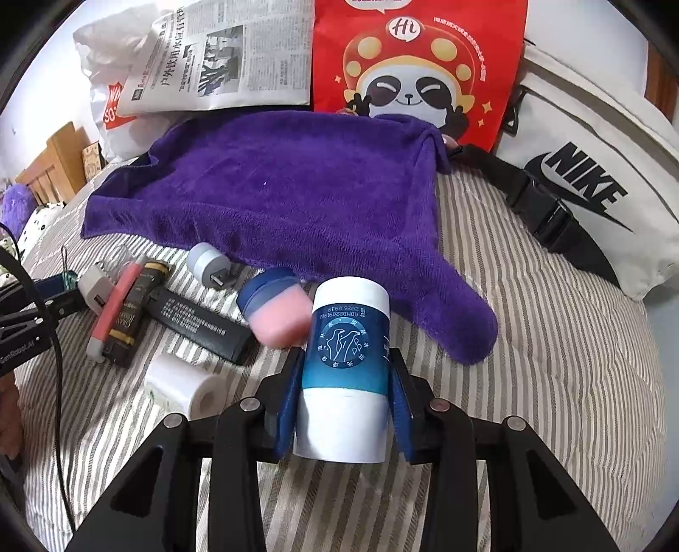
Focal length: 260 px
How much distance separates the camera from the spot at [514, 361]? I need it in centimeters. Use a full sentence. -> The depth of the spot at [514, 361] is 12.7 centimeters.
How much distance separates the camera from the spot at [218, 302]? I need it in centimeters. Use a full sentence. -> The depth of the spot at [218, 302] is 14.4 centimeters.
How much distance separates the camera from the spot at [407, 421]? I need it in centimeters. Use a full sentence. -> The depth of the spot at [407, 421] is 7.0 centimeters.
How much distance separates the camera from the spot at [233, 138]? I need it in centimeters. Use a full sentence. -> The depth of the spot at [233, 138] is 27.6 centimeters.
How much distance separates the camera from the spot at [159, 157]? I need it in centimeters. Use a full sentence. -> The depth of the spot at [159, 157] is 23.2 centimeters.
